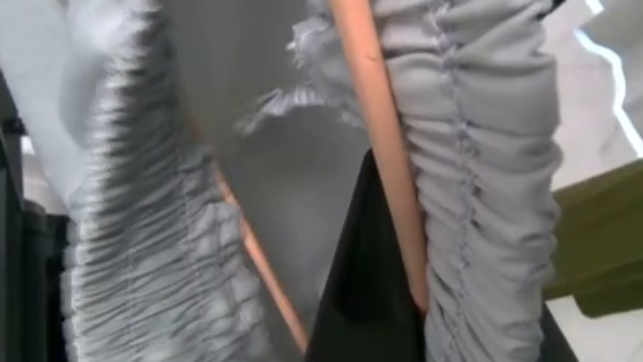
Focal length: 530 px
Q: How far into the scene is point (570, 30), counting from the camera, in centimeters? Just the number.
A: 140.2
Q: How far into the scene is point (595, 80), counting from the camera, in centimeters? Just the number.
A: 137.4
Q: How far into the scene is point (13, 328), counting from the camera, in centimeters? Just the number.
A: 30.3
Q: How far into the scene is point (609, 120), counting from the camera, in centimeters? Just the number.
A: 134.5
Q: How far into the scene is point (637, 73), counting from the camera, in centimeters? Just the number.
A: 131.8
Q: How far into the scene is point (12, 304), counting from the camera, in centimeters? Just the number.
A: 30.1
